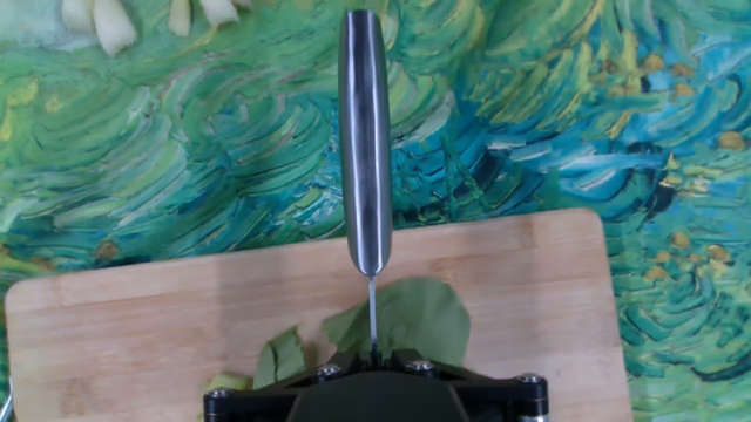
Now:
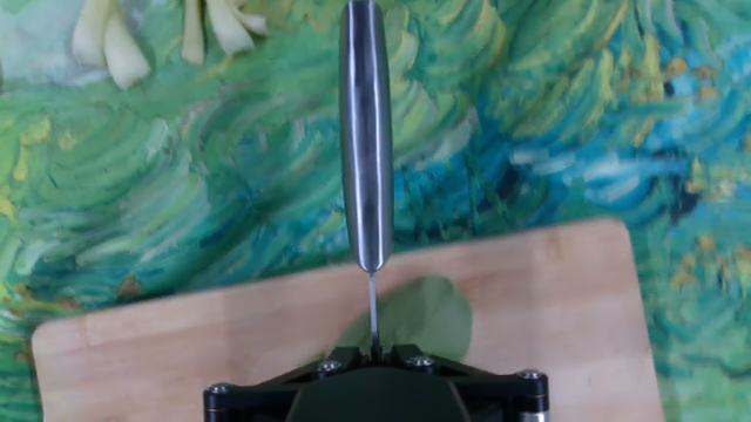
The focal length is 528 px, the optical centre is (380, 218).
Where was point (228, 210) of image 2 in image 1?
[207, 180]
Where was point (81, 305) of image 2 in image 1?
[58, 267]
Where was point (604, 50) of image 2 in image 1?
[583, 43]
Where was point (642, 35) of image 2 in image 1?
[620, 31]
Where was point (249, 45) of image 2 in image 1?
[233, 16]
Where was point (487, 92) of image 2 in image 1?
[465, 75]
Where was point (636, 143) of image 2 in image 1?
[612, 135]
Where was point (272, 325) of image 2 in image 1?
[243, 294]
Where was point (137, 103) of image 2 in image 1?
[123, 71]
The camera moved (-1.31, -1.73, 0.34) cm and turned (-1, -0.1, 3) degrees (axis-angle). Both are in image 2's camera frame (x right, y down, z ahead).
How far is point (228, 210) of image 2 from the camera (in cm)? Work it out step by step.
Match in image 1: (207, 180)
Lens distortion: small
Corrected for the turn = (207, 180) rotated by (1, 0.1, -3) degrees = (206, 180)
Parallax in y = 180 − 210 = -30 px
Pixels from centre = 180 − 218 = -38 px
Depth = (focal length × move down − pixels from centre × move ahead) ÷ parallax = (528 × (-1.73) − (-38) × 0.34) ÷ (-30) = (-913.44 − (-12.92)) ÷ (-30) = -900.52 ÷ (-30) = 30.0 cm
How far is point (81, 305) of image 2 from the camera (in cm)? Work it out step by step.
Match in image 1: (58, 267)
Lens distortion: small
Corrected for the turn = (58, 267) rotated by (1, 0.1, -3) degrees = (63, 274)
Parallax in y = 274 − 305 = -31 px
Pixels from centre = 274 − 218 = 56 px
Depth = (focal length × move down − pixels from centre × move ahead) ÷ parallax = (528 × (-1.73) − 56 × 0.34) ÷ (-31) = (-913.44 − 19.04) ÷ (-31) = -932.48 ÷ (-31) = 30.1 cm
